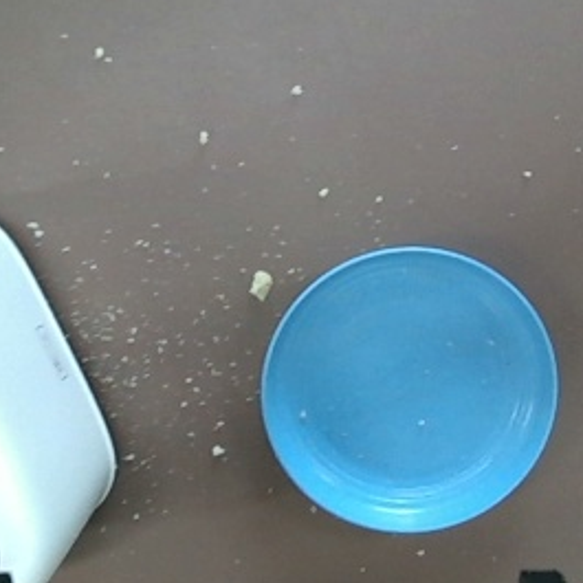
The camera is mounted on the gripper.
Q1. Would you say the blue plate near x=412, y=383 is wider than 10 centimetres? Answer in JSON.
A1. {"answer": true}

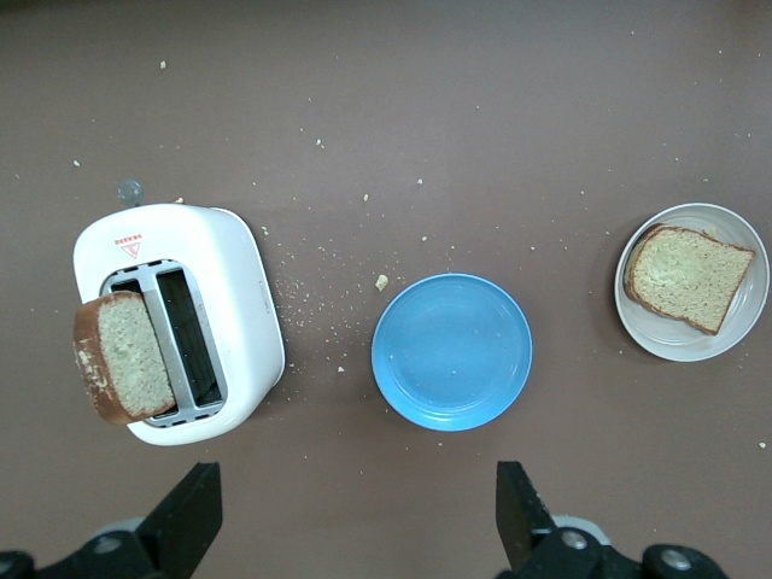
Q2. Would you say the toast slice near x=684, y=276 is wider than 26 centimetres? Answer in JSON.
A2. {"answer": false}

